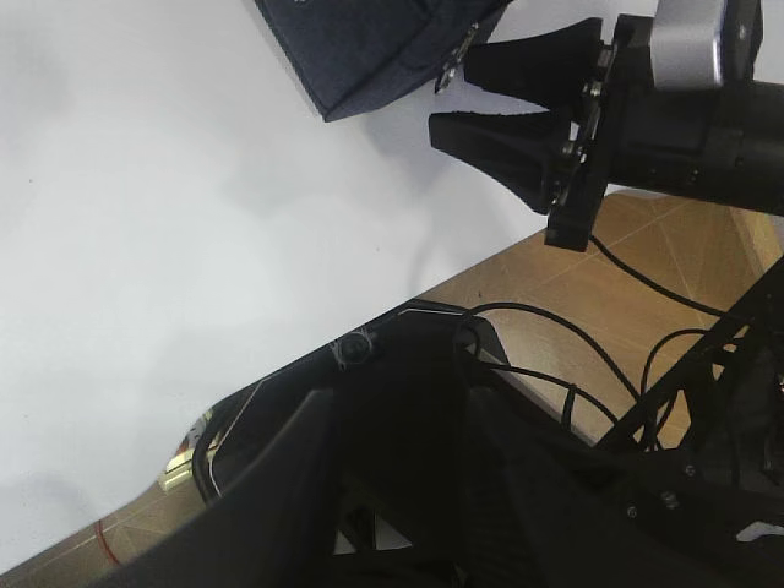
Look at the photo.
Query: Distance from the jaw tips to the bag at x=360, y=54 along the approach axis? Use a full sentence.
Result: The gripper's remaining advance to be level with the bag at x=360, y=54 is 0.215 metres.
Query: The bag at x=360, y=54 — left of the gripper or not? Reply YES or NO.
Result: YES
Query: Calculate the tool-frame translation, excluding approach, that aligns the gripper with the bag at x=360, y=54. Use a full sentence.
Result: The alignment correction needed for the bag at x=360, y=54 in the gripper's own frame is 0.020 metres to the left and 0.070 metres up.
